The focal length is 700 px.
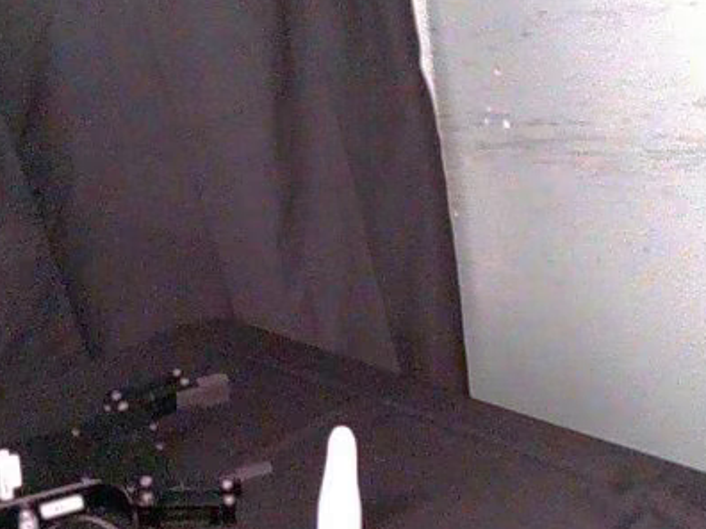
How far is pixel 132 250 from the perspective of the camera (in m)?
0.83

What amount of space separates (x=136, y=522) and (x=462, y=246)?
688 mm

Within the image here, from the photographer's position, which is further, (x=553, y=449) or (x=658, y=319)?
(x=658, y=319)

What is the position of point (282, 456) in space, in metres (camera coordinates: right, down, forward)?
(-0.058, 0.159, 0.567)

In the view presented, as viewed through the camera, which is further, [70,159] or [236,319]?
[236,319]

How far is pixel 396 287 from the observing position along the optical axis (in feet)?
3.17

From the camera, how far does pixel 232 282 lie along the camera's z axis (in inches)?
36.15

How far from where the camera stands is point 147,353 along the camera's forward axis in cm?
82.9

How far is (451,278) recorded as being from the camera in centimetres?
95.7

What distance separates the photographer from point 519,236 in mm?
900

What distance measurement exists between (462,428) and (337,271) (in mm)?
419

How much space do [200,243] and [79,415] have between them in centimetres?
28.1

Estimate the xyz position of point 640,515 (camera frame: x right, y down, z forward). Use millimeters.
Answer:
(179, 157, 442)

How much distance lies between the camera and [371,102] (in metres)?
0.89

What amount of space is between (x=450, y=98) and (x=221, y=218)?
32.4 cm

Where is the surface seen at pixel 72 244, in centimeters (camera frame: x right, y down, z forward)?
(-32.2, -2.3, 78.4)

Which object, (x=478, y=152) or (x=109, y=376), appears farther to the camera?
(x=478, y=152)

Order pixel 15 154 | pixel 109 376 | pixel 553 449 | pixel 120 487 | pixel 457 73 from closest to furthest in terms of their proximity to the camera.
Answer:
pixel 120 487, pixel 553 449, pixel 15 154, pixel 109 376, pixel 457 73

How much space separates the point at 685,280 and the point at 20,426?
71.1 centimetres

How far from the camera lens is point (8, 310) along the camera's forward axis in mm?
745

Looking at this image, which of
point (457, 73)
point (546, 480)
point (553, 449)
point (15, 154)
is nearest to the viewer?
point (546, 480)

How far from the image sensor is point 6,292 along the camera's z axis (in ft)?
2.43

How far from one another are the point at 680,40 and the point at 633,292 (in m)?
0.27
